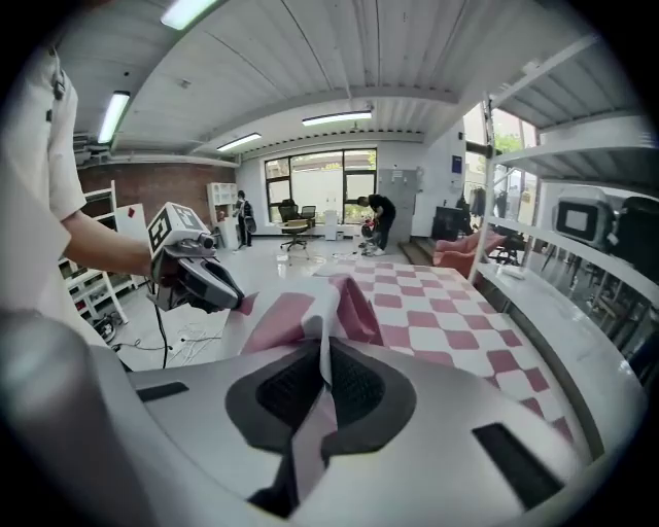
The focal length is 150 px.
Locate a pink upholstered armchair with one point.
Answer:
(466, 252)

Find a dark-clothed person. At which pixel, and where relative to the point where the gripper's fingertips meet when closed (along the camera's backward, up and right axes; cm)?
(384, 214), offset (-275.9, 96.7, 111.0)

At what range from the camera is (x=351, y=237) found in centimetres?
446.8

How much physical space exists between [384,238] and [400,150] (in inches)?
93.63

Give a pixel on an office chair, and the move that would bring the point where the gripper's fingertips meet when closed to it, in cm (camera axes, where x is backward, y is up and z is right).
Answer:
[295, 226], offset (-246.1, 63.7, -55.2)

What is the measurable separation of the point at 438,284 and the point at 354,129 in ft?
13.712

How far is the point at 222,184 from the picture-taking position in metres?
3.871

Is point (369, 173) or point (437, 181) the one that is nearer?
point (437, 181)

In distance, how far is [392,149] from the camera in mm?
3232

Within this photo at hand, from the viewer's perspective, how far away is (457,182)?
9.980 ft

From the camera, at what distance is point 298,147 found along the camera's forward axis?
379.4 centimetres

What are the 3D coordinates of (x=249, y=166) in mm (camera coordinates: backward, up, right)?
(-4280, 3095, -2540)

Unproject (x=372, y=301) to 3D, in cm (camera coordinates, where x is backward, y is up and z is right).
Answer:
(-45.4, -12.1, 13.4)

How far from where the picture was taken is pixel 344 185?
418.3 centimetres

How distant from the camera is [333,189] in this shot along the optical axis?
4283 millimetres

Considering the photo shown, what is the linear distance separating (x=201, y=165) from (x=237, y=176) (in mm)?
1409

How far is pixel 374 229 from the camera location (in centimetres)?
306.8

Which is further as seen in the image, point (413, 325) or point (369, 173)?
point (369, 173)

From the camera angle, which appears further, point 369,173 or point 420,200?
point 369,173

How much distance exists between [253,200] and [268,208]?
559 millimetres
